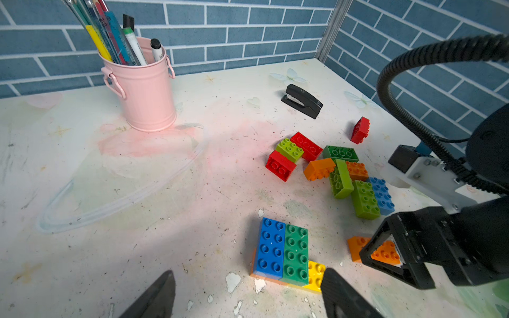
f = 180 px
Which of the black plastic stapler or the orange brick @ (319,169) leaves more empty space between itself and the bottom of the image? the black plastic stapler
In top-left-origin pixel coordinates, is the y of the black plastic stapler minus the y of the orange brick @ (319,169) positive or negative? negative
